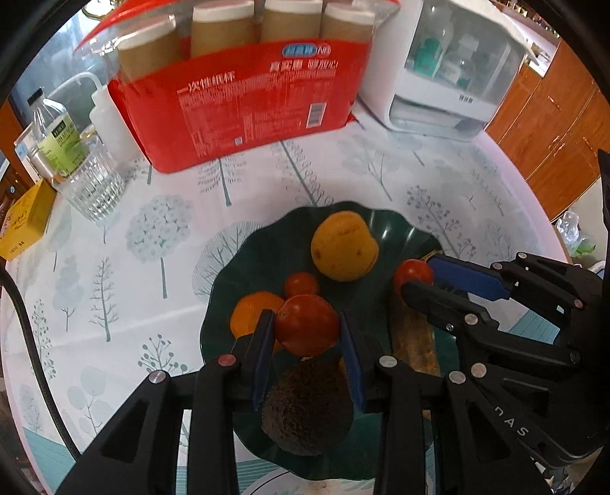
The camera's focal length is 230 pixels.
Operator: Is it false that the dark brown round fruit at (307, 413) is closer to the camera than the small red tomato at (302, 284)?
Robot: no
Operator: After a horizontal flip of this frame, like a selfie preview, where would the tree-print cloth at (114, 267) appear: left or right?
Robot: right
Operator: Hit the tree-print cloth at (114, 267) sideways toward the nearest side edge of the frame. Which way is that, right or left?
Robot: left
